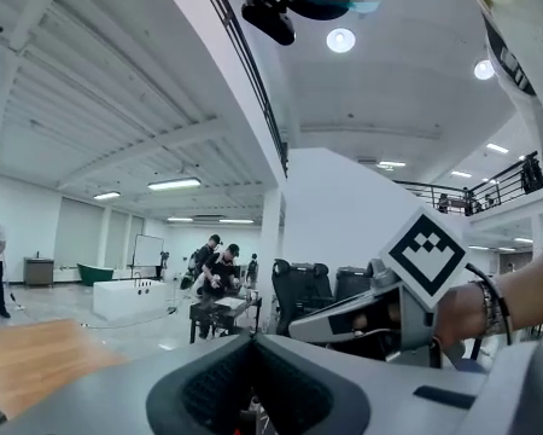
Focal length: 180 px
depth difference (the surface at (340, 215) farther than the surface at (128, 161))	4.8ft
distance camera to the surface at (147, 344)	6.5ft
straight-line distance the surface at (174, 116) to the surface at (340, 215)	11.5ft
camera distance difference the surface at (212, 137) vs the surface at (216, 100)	2.1ft
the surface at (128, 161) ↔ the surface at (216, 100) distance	6.8ft
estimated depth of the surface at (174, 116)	6.4ft
